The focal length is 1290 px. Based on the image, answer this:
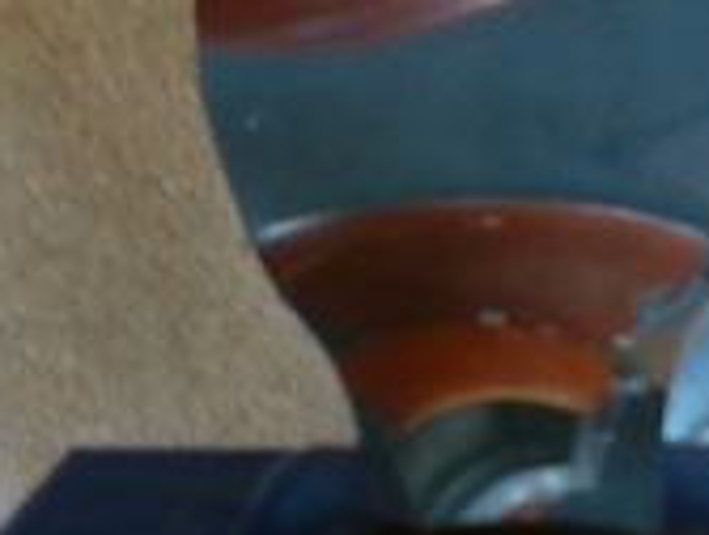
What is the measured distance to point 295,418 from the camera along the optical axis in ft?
0.816

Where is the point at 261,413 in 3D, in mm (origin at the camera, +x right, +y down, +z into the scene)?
(-18, 28, 248)

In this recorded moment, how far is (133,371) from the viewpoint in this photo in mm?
247

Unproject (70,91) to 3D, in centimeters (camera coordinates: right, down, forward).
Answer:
(-5.4, -3.4, 25.1)

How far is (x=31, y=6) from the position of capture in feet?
0.825

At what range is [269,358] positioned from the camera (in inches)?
9.81

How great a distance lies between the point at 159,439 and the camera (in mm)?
247

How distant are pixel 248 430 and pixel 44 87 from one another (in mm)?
76

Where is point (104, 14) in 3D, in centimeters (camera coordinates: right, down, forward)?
(-4.8, -4.9, 25.2)

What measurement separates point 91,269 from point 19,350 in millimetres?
20

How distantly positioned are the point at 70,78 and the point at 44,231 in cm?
3.0

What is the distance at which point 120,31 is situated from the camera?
0.828 feet

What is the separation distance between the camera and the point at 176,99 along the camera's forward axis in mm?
252

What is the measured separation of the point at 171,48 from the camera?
0.829 feet

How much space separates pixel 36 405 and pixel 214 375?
0.033m

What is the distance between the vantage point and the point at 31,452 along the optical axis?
0.245 meters
